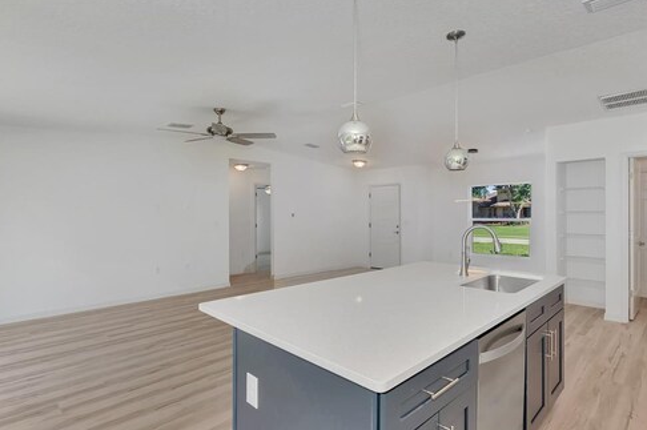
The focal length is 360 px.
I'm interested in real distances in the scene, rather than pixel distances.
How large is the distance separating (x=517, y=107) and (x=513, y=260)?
3420 millimetres

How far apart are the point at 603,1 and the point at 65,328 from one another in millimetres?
5904

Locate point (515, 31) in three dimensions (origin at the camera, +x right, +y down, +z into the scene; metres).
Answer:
(1.40, -1.33, 2.49)

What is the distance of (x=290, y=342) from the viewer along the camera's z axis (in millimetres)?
1256

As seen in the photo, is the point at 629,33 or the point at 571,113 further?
the point at 571,113

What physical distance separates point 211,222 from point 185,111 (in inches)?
95.2

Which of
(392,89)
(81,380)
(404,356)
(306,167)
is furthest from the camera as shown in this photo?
(306,167)

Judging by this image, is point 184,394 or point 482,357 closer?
point 482,357

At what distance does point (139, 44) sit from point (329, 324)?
254cm

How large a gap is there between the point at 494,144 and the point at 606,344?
3.44 meters

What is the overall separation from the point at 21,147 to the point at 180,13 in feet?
12.6

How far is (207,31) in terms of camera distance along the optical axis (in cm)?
255

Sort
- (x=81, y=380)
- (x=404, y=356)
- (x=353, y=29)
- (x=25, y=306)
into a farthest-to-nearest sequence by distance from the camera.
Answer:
1. (x=25, y=306)
2. (x=81, y=380)
3. (x=353, y=29)
4. (x=404, y=356)

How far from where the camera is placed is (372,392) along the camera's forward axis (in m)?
1.03

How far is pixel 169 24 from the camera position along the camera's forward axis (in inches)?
96.7

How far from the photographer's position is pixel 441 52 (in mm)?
2905

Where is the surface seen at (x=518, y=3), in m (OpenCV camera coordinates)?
(1.22, -1.32, 2.14)

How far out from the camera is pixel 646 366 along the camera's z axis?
290cm

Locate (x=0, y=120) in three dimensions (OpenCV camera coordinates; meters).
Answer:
(-3.73, -1.10, 4.50)

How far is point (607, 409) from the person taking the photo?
2325 millimetres

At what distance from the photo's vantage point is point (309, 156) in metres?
7.70

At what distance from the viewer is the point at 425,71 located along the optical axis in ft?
10.9
